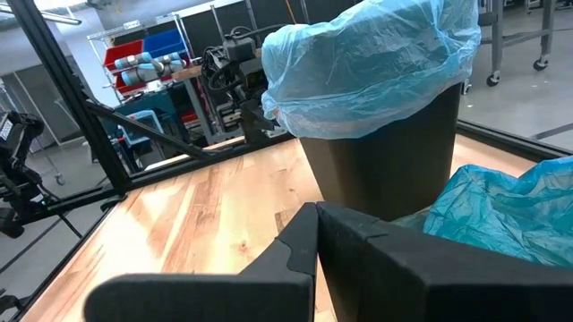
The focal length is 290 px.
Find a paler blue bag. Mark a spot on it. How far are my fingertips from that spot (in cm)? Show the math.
Where the fingertips would meet: at (315, 213), depth: about 10.9 cm
Paler blue bag: at (359, 68), depth: about 25.6 cm
Ahead = object depth - fingertip depth = 25.6 - 10.9 = 14.7 cm
Right of the fingertips: about 5.3 cm
Down from the fingertips: about -10.3 cm
Total distance = sqrt(ahead^2 + right^2 + down^2) = sqrt(14.7^2 + 5.3^2 + (-10.3)^2) = 18.7 cm
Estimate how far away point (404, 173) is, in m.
0.324
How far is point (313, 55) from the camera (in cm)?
25.7
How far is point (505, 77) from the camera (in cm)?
301.8
